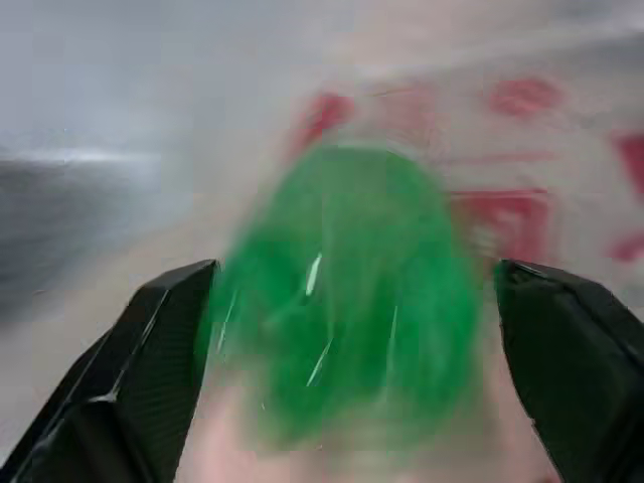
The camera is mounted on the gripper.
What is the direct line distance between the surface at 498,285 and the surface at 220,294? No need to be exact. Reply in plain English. Estimated: 3 inches.
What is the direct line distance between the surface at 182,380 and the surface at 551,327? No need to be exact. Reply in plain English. Estimated: 3 inches.
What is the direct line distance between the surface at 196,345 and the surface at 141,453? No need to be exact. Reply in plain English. Estimated: 1 inch.
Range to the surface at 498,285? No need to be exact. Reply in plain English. It's about 4 inches away.
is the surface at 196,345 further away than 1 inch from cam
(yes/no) yes
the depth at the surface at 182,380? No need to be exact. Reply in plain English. I'd say 3 inches.
